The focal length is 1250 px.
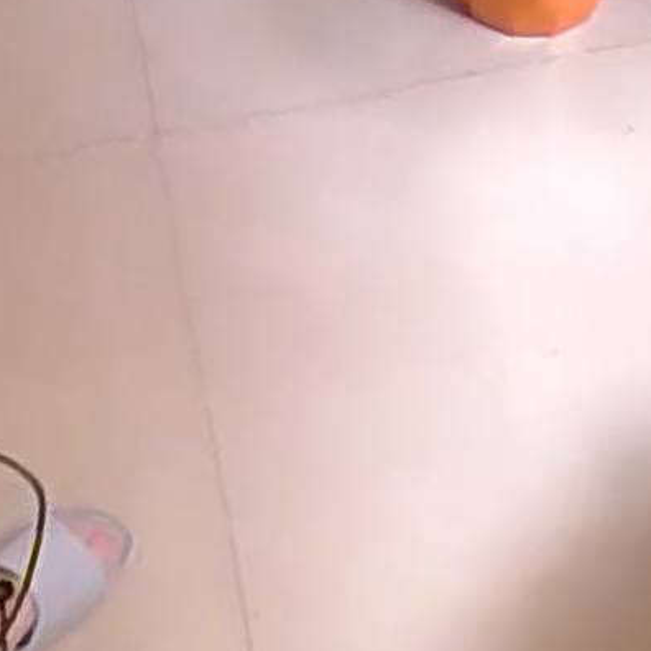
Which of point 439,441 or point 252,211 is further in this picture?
point 252,211

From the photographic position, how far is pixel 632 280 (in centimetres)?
158.0

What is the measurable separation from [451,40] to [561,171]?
0.238m

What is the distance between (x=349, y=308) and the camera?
1.628 meters

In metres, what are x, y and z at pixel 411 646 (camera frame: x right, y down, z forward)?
(0.097, 0.353, 1.405)

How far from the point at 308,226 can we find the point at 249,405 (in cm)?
25.9

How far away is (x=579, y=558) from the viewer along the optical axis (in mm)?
1427

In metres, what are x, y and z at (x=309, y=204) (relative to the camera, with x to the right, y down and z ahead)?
(-0.020, -0.163, 1.690)

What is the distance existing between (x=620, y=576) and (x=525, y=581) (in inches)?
4.22

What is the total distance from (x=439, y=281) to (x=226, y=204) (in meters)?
0.307

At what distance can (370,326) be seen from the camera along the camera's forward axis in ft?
5.280

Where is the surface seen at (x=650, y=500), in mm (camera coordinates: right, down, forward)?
(377, 204, 1444)

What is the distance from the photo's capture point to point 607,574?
1.404 metres

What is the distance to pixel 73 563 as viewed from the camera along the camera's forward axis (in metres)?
1.279

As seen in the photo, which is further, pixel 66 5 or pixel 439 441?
pixel 66 5

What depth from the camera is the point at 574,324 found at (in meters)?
1.571

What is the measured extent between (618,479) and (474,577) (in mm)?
209

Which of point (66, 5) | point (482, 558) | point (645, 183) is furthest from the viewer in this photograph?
point (66, 5)

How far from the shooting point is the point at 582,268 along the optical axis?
1.598m

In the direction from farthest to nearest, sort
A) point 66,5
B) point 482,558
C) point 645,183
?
point 66,5
point 645,183
point 482,558

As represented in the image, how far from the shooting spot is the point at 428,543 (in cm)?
147.3

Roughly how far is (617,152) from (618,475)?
1.425 ft

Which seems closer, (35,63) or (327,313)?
(327,313)
